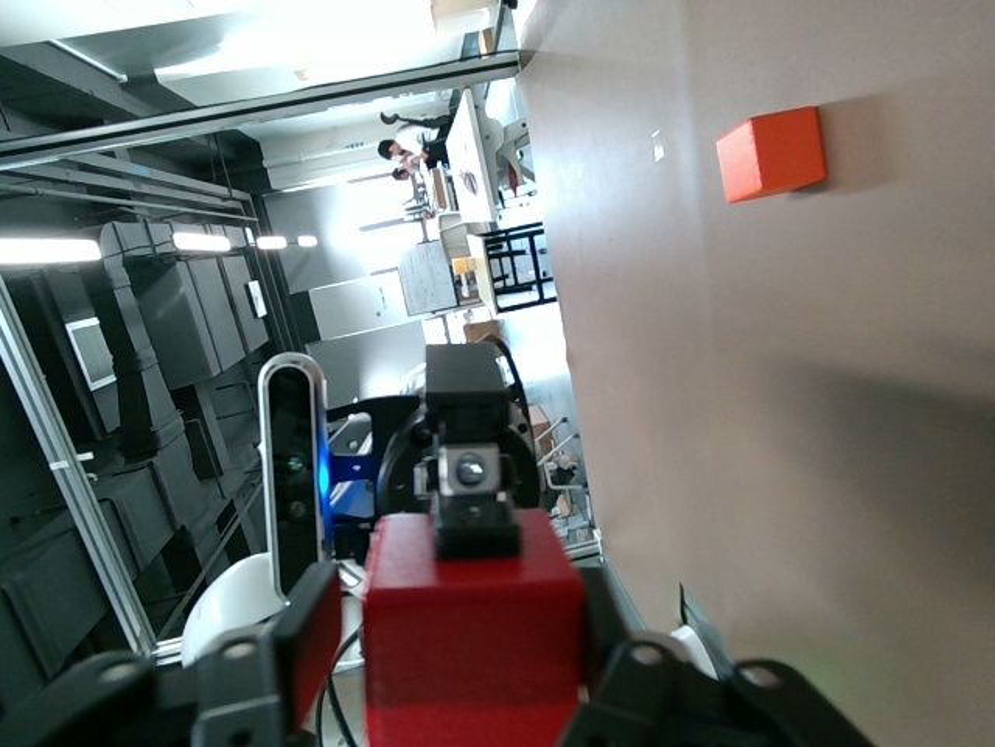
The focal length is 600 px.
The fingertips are 28.5 cm off the table.
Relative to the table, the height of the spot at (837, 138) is 0.0 cm.
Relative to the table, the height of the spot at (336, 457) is 34.0 cm.
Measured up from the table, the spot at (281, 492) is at 36.4 cm.
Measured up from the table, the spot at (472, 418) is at 27.2 cm.
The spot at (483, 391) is 26.7 cm above the table.
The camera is 27.6 cm above the table.
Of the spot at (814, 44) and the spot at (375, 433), the spot at (814, 44) is lower.
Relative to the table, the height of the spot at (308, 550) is 35.9 cm.
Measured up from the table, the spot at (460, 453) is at 27.8 cm.
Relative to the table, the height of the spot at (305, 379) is 34.2 cm.
